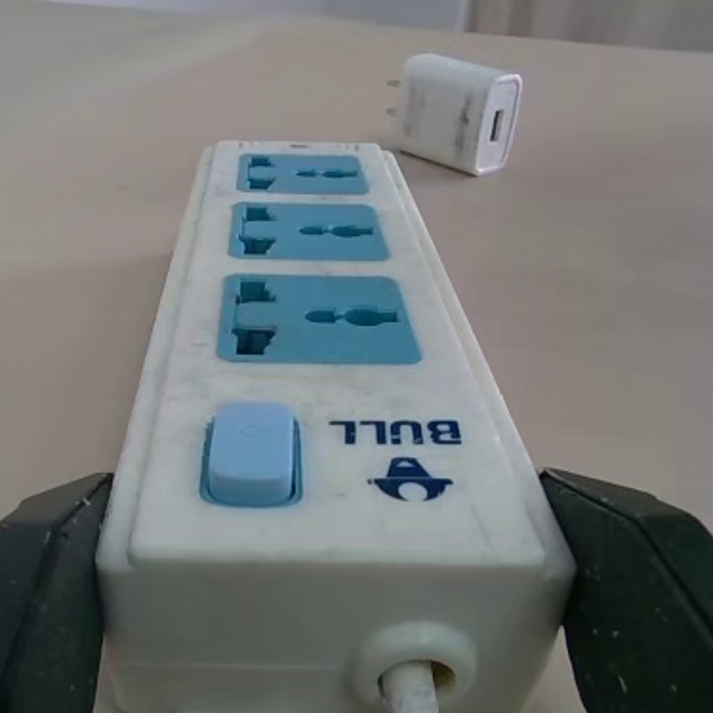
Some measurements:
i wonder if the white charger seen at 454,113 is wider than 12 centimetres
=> no
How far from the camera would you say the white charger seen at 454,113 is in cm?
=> 29.7
